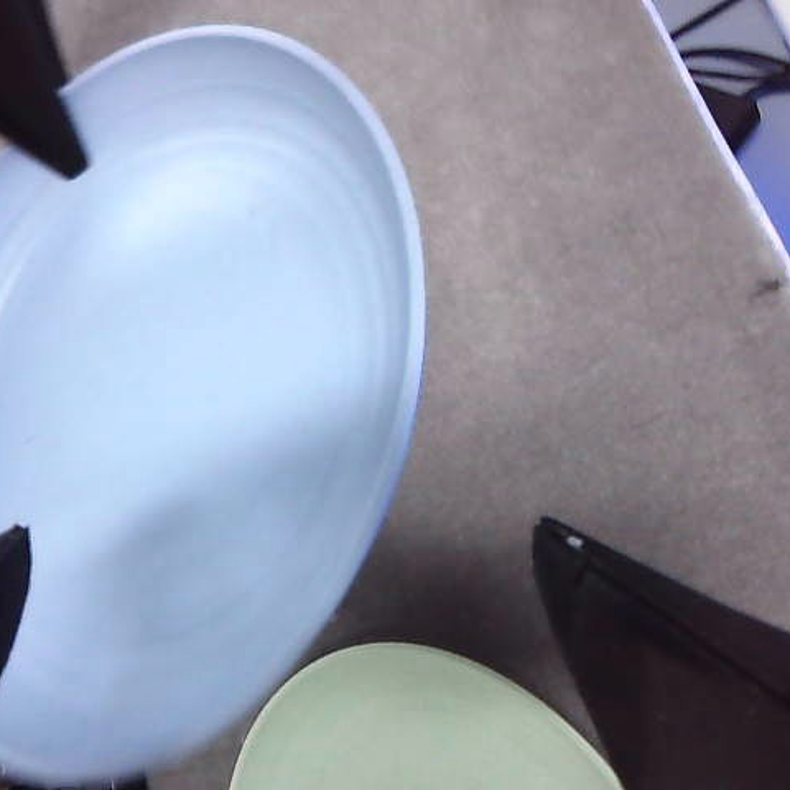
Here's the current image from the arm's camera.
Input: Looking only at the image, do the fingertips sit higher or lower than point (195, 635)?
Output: The fingertips are higher in the image.
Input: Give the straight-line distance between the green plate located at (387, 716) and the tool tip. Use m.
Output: Estimated at 0.232 m.
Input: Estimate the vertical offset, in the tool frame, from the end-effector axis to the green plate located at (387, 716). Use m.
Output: You'd move 0.176 m down.
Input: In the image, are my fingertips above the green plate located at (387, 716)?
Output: Yes.
